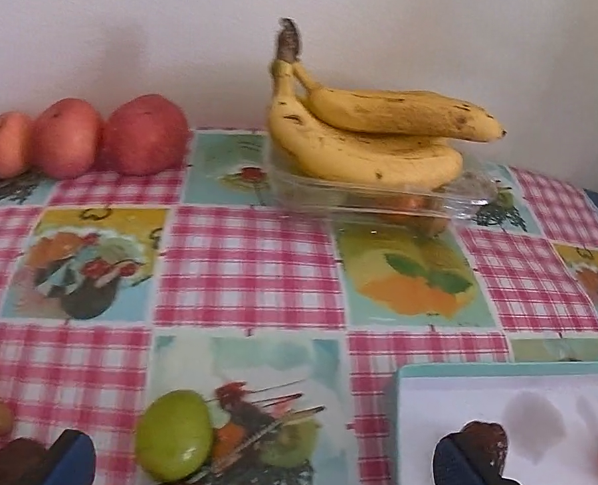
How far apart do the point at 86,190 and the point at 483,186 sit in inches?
13.53

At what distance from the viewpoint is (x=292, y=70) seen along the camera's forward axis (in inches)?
11.74

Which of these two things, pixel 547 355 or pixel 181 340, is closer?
pixel 181 340

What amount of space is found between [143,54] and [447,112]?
0.961ft

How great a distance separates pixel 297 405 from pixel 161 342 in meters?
0.092

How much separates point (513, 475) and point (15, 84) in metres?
0.580

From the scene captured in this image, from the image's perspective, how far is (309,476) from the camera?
19.4cm

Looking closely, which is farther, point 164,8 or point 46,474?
point 164,8

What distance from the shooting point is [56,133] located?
0.313 m

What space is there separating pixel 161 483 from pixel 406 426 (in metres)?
0.139

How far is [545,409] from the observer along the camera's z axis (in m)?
0.233

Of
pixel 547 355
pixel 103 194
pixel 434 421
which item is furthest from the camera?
pixel 103 194

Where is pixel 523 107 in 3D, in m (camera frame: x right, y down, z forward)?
(0.267, -0.170, 0.418)

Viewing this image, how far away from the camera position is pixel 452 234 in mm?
353

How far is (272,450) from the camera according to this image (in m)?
0.202

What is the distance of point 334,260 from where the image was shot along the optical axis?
30.3 centimetres

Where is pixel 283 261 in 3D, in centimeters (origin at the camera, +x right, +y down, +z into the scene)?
(-1.1, 1.4, 29.3)

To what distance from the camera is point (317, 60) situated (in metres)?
0.387

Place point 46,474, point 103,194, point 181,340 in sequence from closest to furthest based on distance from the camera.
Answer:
point 46,474 → point 181,340 → point 103,194

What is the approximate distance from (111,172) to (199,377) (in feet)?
0.779

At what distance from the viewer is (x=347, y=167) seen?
0.286 metres

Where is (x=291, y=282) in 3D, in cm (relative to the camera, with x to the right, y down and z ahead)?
(-0.5, 2.7, 28.0)

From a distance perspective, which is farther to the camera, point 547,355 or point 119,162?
point 119,162
